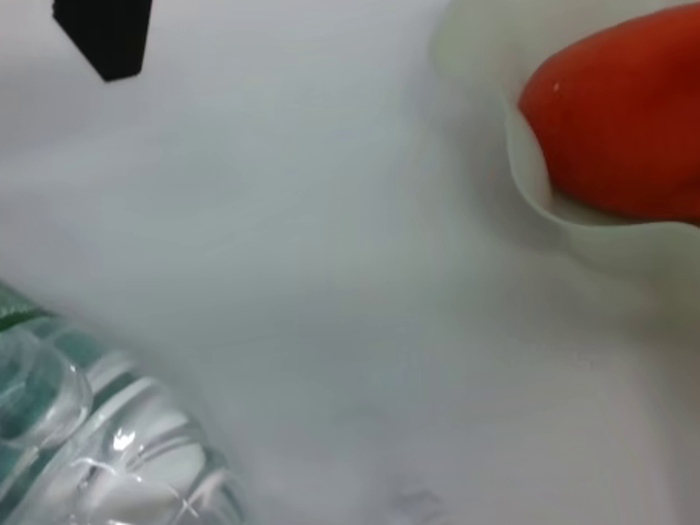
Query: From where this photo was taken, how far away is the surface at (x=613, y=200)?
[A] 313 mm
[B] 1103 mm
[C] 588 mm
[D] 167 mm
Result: [A] 313 mm
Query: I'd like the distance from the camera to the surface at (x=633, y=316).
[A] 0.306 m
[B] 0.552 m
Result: [A] 0.306 m
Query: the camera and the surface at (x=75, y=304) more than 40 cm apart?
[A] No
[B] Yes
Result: [A] No
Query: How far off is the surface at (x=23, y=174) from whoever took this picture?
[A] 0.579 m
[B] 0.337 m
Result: [B] 0.337 m
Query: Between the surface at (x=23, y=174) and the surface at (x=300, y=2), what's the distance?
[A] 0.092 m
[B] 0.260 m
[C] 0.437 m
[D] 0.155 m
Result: [D] 0.155 m
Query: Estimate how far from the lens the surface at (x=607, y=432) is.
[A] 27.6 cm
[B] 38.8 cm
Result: [A] 27.6 cm
